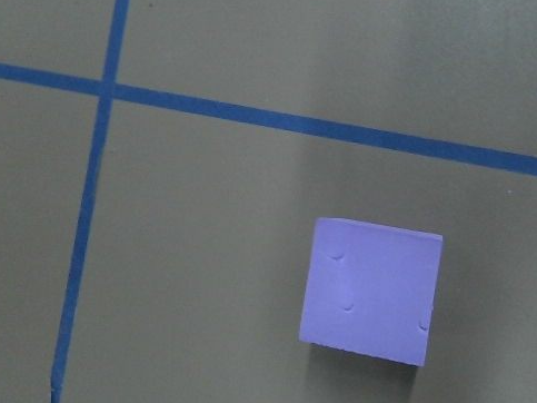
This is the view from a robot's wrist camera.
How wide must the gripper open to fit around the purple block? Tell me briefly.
Roughly 6.0 centimeters.
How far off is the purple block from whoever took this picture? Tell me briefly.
Looks like 24.2 centimeters.
